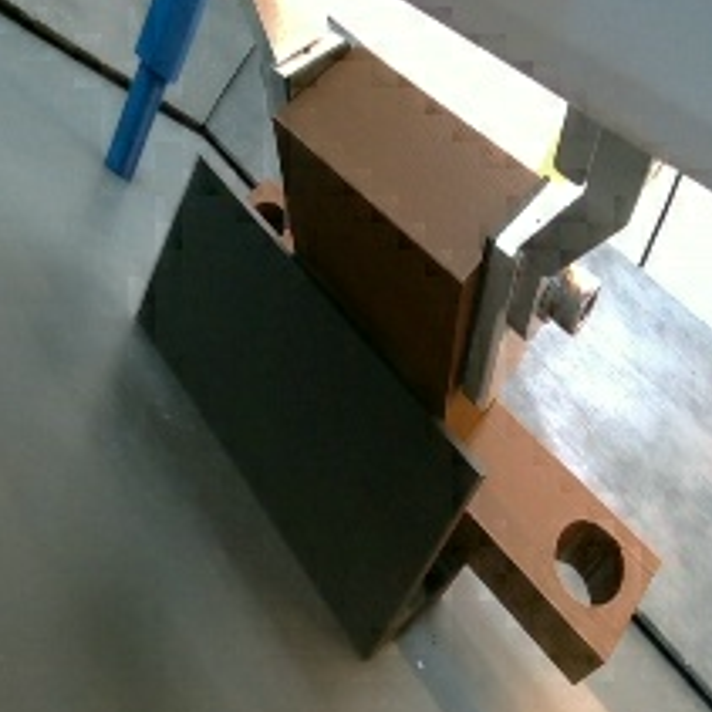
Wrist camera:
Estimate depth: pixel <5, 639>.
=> Approximately 3.3in.
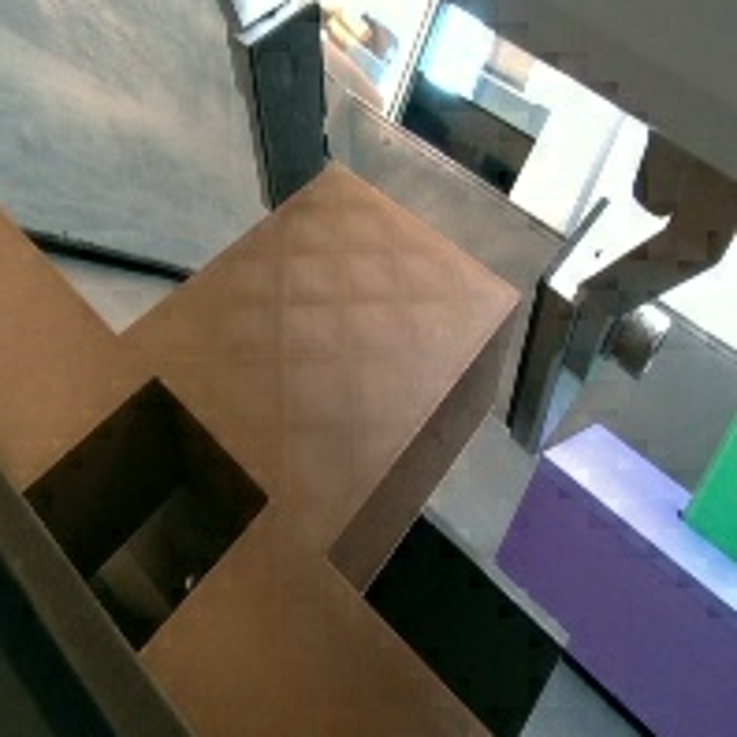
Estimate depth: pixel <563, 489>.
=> Approximately 9.6in.
